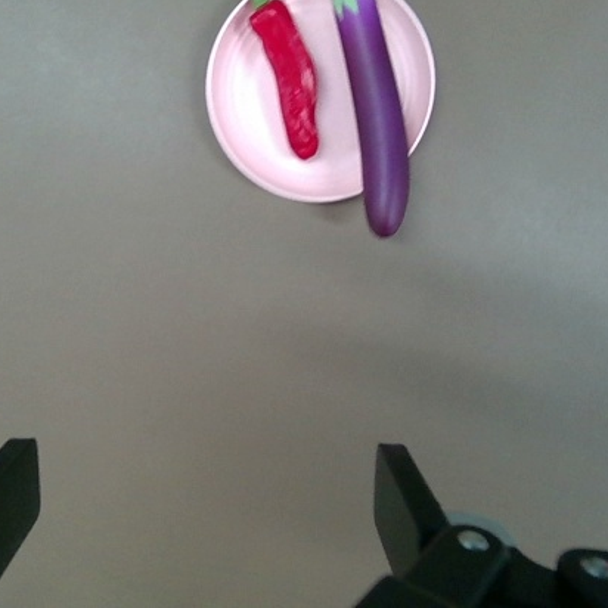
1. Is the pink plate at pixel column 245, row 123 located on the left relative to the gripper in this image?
Nope
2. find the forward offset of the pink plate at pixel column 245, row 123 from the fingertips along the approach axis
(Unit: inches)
14.8 in
